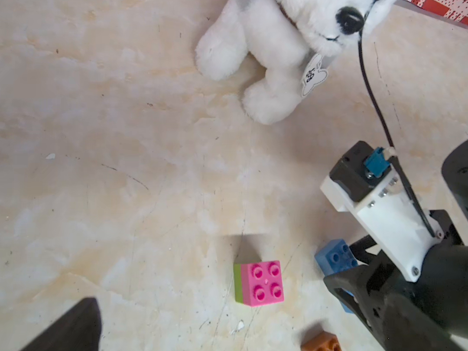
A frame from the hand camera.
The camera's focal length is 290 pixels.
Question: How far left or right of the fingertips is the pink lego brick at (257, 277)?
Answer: 1.4cm to the right

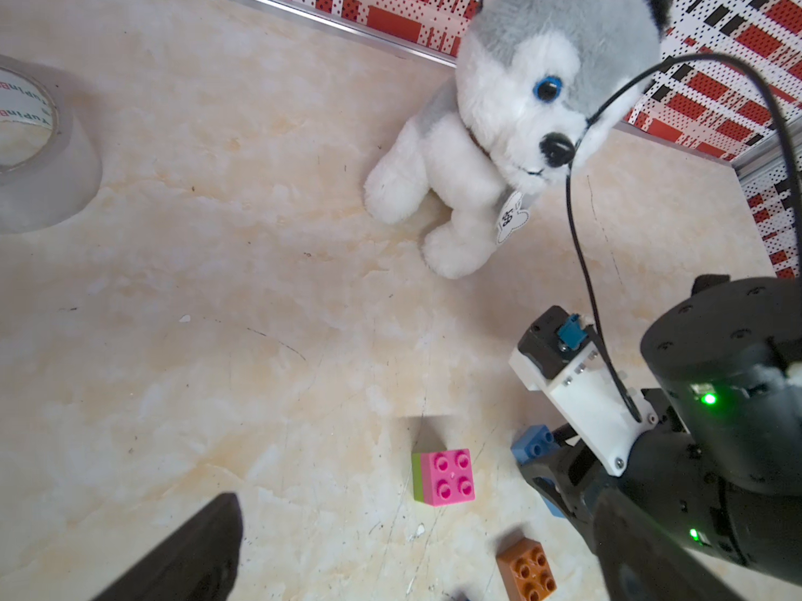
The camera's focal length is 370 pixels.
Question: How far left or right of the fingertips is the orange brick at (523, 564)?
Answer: 7.8cm to the right

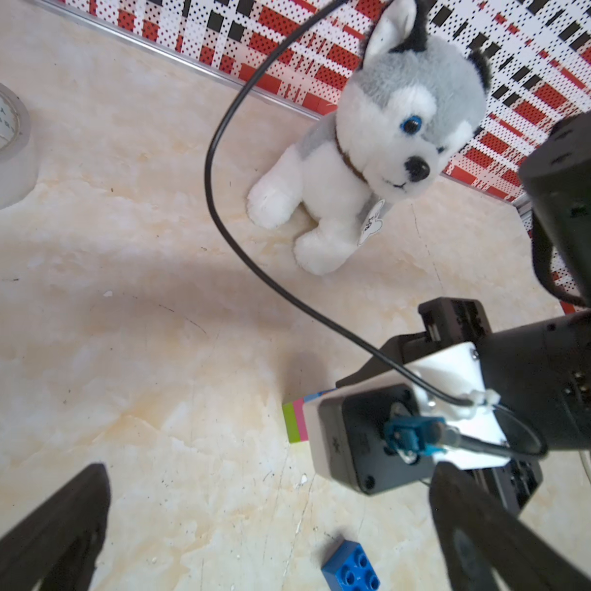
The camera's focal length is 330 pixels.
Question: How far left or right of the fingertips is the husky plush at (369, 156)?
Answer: 8.4cm to the right

